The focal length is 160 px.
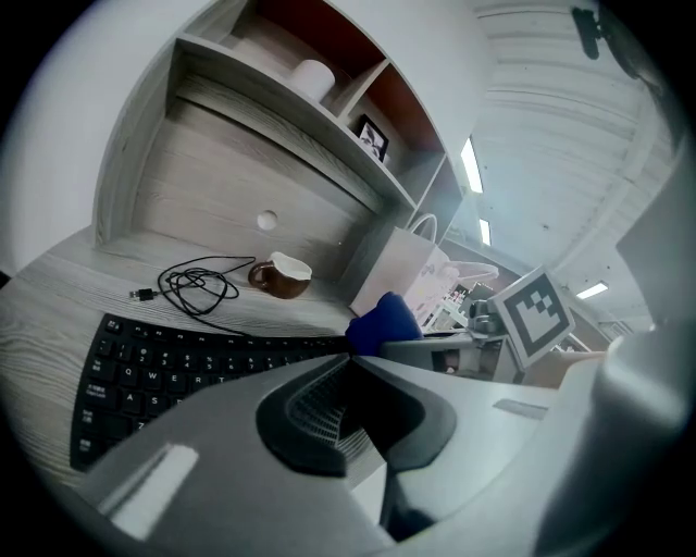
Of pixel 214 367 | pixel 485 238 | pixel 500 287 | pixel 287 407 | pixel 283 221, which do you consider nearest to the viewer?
pixel 287 407

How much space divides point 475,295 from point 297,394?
2.778m

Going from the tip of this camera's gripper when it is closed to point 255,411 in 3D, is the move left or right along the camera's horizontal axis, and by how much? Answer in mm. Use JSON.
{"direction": "left", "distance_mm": 43}

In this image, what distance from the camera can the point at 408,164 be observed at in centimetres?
47.5

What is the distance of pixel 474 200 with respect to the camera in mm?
2808

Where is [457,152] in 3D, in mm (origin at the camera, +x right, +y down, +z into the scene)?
(576, -654, 641)

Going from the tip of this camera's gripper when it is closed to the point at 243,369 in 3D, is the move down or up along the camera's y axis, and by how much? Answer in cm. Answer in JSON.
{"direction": "down", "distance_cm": 3.1}

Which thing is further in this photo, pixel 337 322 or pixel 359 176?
pixel 359 176

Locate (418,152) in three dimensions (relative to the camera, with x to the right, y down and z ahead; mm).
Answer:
(239, -422, 452)

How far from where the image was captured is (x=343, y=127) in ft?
0.748

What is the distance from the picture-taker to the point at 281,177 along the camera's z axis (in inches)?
13.26

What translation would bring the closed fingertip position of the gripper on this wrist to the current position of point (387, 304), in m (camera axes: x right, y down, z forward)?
(0.044, -0.019, 0.097)

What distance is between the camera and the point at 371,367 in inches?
3.50

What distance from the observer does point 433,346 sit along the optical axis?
13.6cm

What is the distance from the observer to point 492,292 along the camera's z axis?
1891mm

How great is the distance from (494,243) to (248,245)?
5531mm

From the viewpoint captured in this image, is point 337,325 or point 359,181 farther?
point 359,181

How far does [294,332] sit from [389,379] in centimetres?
20.8

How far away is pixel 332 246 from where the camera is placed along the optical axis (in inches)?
20.23

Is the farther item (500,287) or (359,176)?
(500,287)

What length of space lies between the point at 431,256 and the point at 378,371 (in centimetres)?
31.7

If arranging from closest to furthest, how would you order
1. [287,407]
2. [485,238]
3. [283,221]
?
[287,407] < [283,221] < [485,238]

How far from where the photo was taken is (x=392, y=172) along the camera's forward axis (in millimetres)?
478

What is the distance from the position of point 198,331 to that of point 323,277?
0.421m

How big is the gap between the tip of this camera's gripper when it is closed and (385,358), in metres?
0.078

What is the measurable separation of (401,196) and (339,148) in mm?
195

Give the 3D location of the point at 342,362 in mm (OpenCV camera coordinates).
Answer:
(-3, 54, 97)
